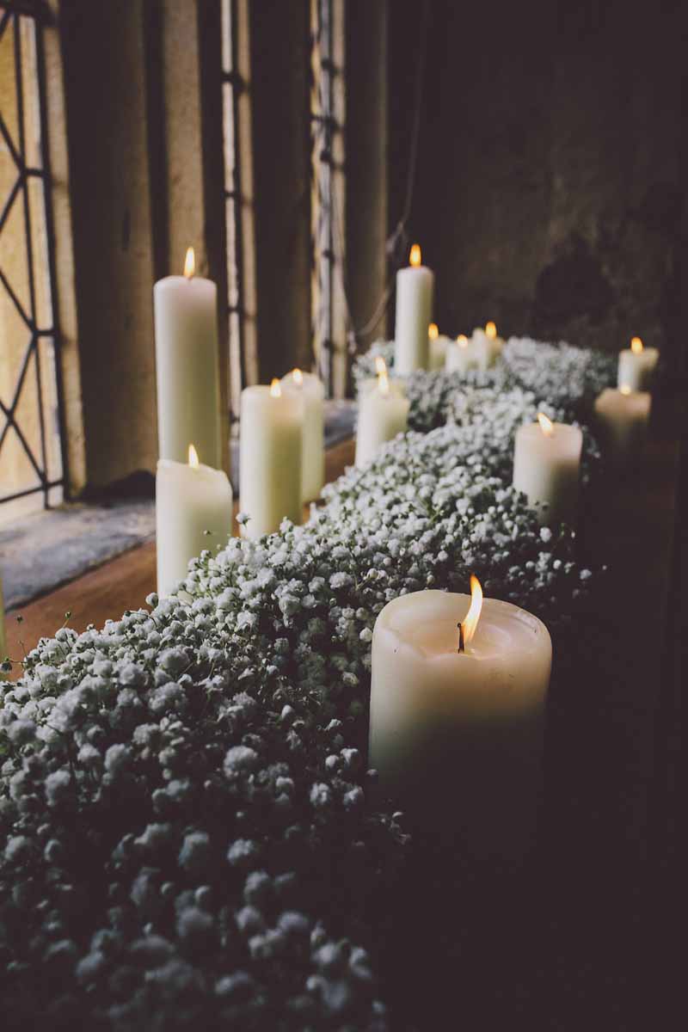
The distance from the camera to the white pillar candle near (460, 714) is 52.3cm.
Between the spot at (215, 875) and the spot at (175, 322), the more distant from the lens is the spot at (175, 322).
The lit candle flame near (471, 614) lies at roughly 53.6cm from the camera.
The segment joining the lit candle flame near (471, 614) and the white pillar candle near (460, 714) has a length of 4.1cm.
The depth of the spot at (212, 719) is 51.2cm.
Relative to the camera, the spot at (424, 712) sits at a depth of 52.6cm.
